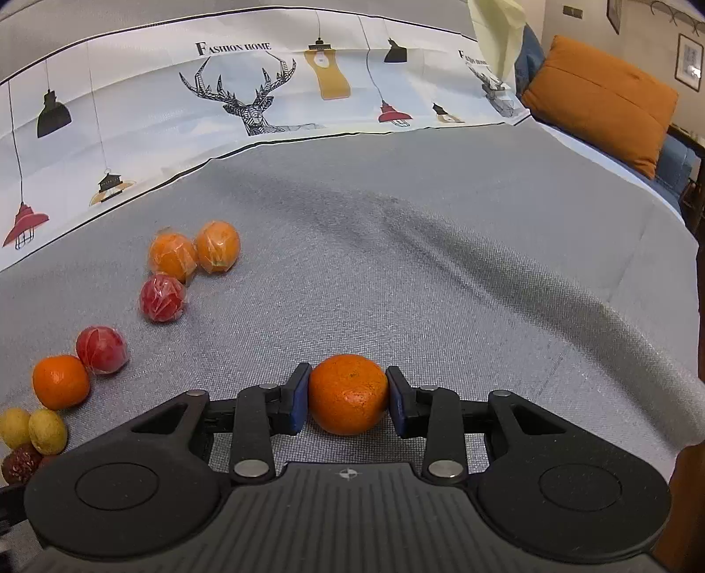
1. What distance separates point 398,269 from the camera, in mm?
About 215 mm.
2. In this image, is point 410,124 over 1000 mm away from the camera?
no
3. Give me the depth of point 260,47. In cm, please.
The camera is 39 cm from point 260,47.
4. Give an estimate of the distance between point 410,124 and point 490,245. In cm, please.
Around 41 cm, point to point.
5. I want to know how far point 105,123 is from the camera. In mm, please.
306 mm or so.
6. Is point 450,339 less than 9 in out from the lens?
yes
